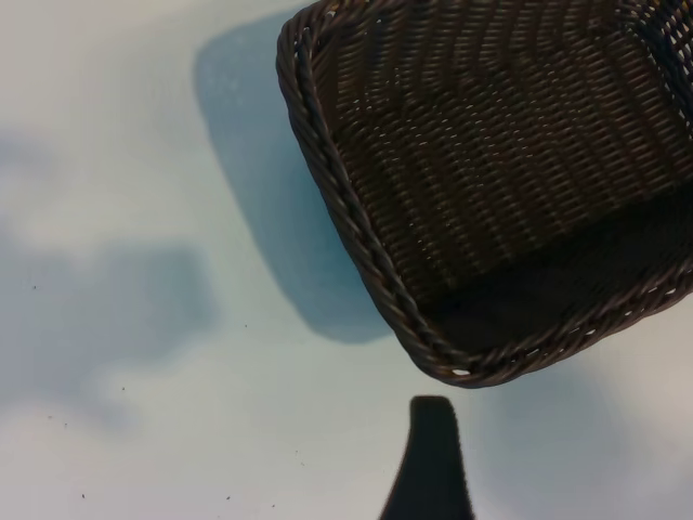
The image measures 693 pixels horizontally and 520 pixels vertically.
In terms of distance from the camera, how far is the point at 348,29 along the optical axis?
0.29 m

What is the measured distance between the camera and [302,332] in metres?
0.33

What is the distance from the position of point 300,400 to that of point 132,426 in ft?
0.30

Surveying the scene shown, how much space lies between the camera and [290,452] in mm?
315

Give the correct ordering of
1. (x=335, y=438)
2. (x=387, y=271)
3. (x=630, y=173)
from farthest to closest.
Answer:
(x=630, y=173)
(x=335, y=438)
(x=387, y=271)

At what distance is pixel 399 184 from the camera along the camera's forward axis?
36.0 centimetres

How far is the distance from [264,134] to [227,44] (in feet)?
0.22

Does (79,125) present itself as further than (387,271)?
Yes

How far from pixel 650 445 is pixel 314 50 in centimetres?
31.4

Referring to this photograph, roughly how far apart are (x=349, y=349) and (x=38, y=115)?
0.764ft

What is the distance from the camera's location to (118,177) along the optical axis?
13.29 inches

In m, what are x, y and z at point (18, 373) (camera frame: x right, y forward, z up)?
(-0.178, 0.300, -0.068)

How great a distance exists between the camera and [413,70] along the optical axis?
0.36m

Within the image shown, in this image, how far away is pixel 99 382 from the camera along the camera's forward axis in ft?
1.01

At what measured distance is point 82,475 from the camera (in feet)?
0.96

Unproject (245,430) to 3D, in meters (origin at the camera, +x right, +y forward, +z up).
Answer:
(-0.060, 0.314, -0.103)

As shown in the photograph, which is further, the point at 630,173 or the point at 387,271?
the point at 630,173

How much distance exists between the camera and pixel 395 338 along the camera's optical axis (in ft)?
1.13

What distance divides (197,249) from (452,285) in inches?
6.17

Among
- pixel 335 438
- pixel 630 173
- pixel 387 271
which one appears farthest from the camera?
pixel 630 173

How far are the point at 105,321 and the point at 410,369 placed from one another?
178 millimetres

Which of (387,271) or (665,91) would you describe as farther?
(665,91)

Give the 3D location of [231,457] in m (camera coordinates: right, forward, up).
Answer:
(-0.067, 0.309, -0.116)
